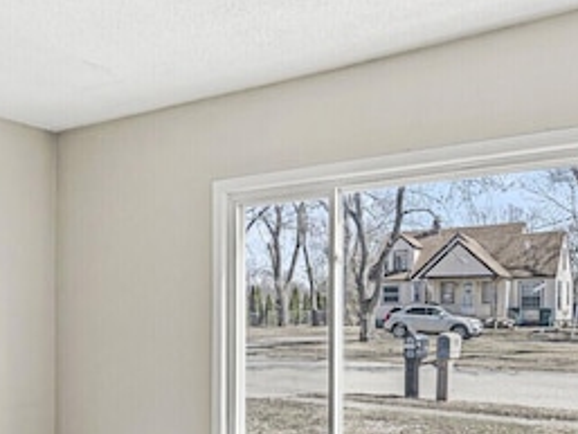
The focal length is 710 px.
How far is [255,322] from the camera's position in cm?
379

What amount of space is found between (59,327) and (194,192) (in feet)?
4.50

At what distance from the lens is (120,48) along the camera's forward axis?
10.6 feet

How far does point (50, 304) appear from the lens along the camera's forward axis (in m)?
4.49

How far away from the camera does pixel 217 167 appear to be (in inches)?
153

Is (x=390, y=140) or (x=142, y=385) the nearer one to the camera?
(x=390, y=140)

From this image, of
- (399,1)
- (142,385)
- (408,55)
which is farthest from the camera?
(142,385)

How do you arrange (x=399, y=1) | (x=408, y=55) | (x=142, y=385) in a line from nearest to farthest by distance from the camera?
1. (x=399, y=1)
2. (x=408, y=55)
3. (x=142, y=385)

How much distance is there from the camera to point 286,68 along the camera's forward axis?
11.5 ft

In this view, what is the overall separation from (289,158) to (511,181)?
1094mm

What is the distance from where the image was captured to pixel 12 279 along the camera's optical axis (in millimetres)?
4251

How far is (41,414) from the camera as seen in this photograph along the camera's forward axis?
14.2 feet

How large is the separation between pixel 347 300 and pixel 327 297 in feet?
0.35

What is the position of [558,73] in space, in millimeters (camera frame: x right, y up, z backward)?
(1047, 549, -2945)

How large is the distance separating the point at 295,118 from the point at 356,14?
82 cm

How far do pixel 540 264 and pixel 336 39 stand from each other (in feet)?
4.19

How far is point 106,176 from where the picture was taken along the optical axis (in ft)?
14.3

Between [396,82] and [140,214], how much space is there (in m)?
1.69

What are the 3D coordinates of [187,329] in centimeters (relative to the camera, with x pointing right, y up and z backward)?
(-57, -63, -389)

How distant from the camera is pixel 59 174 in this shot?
181 inches

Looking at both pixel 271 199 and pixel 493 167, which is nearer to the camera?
pixel 493 167

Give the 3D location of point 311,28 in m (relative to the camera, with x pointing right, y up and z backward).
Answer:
(0.08, 0.76, -3.04)

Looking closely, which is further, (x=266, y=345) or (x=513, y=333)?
(x=266, y=345)
